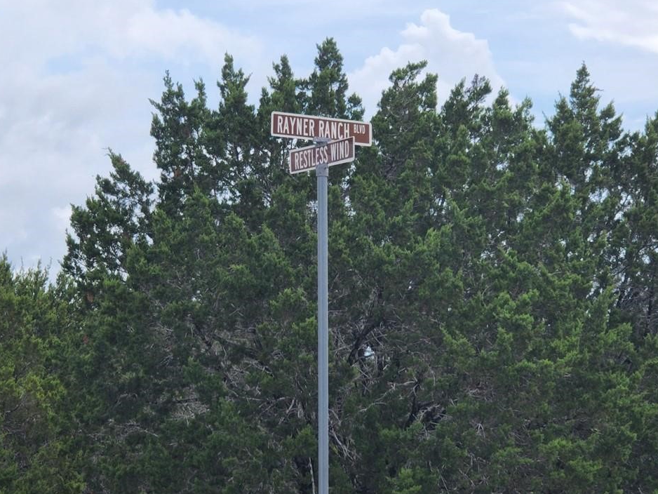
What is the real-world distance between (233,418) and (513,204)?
10.9 metres

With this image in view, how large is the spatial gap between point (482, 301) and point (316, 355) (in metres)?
4.89

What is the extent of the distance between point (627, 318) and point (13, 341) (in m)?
21.3

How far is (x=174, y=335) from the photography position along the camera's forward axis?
1070 inches

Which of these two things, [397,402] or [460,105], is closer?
[397,402]

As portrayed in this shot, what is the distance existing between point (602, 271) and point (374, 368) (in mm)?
8312

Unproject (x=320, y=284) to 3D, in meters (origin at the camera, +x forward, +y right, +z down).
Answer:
(12.77, -0.11, 0.49)

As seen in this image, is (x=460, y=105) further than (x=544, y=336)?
Yes

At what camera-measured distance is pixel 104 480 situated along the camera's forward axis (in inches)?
1194

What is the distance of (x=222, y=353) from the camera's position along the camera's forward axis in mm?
27416

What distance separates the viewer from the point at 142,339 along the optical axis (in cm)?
2783

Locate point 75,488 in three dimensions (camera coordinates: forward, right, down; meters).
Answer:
(32.09, -8.36, 7.96)

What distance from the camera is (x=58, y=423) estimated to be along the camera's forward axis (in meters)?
30.8

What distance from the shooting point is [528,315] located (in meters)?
24.8

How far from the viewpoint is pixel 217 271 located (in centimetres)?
2680

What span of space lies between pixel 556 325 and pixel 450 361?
357 centimetres

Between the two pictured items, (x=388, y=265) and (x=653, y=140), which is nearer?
(x=388, y=265)

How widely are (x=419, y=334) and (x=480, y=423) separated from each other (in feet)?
9.56

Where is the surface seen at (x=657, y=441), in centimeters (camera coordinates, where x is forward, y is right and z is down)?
(2871, 962, 568)

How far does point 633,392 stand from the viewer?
93.6 feet

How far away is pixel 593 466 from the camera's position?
2472cm
